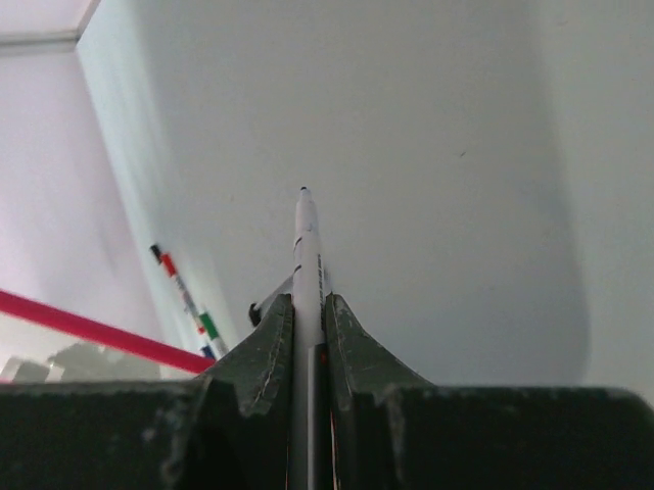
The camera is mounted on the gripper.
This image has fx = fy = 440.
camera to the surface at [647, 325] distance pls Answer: It's about 15.0 centimeters away.
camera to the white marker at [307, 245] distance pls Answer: It's about 14.6 centimeters away.
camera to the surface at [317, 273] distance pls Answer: It's about 13.8 centimeters away.
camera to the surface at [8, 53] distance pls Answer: It's about 73.2 centimeters away.
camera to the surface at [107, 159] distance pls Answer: It's about 85.6 centimeters away.
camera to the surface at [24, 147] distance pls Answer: It's about 77.0 centimeters away.
